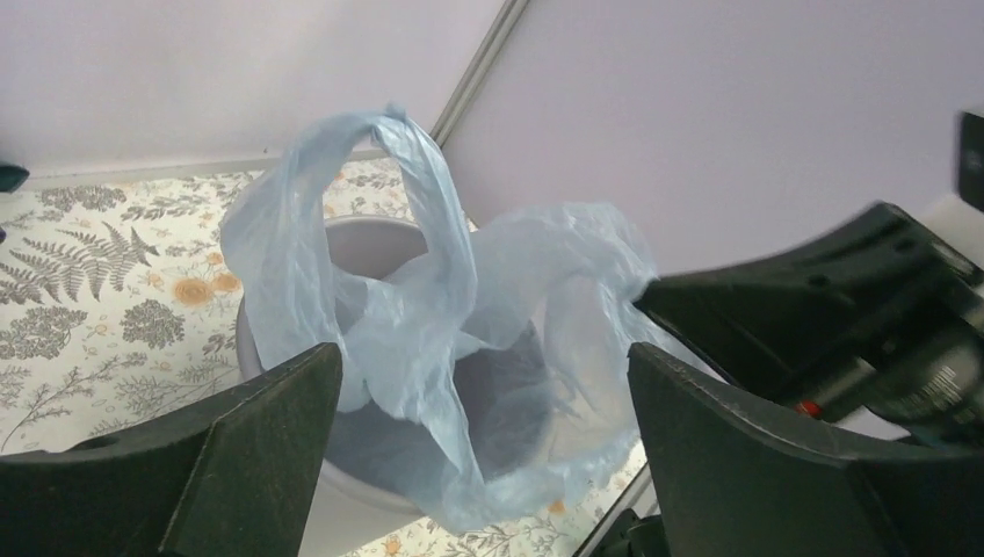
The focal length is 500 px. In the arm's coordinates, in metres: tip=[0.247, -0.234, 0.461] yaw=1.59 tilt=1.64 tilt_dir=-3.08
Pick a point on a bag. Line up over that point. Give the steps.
Bag: pixel (507, 304)
Spot straight below the gripper: below the image
Offset right in the image ≈ 0.054 m
Offset up in the image ≈ 0.099 m
Image right, in the arm's axes = (cos(yaw), sin(yaw)) = (cos(1.59), sin(1.59)) = (-0.019, 1.000)
Image up, in the arm's axes = (-sin(yaw), cos(yaw)) = (-1.000, -0.019)
Move = offset right × image right + offset up × image up = 0.054 × (-0.019, 1.000) + 0.099 × (-1.000, -0.019) = (-0.100, 0.052) m
Target = tip + move = (0.247, -0.234) + (-0.100, 0.052) = (0.147, -0.182) m
Distance to move = √((-0.100)² + 0.052²) = 0.113 m
Lined up before the move (within 0.02 m)? 0.113 ≥ 0.02, so no
